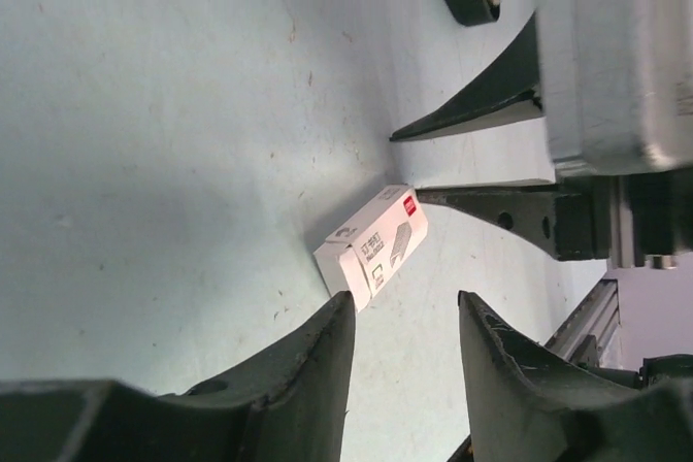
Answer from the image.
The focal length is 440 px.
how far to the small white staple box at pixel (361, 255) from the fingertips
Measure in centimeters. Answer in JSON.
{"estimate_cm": 4.3}

